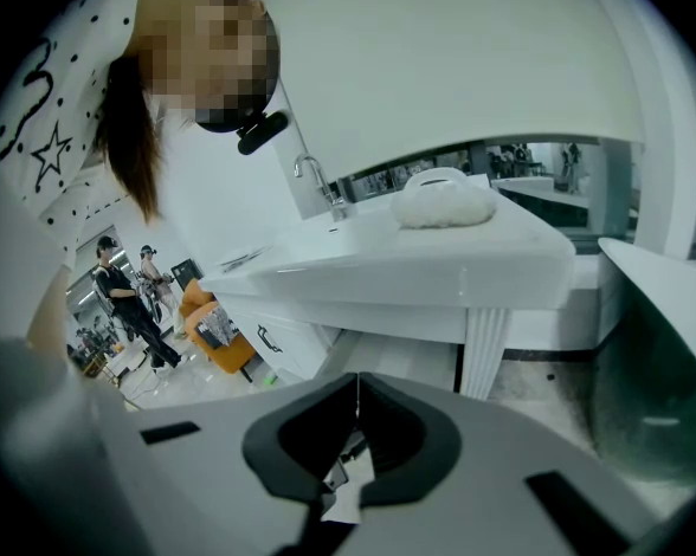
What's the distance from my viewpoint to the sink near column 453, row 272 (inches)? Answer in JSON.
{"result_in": 4.7}
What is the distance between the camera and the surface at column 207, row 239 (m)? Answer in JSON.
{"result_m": 1.689}
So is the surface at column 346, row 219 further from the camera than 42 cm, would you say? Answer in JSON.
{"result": true}
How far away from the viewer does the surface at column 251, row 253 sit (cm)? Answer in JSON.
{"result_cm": 73.8}
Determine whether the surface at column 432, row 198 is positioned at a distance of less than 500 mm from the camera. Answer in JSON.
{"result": true}
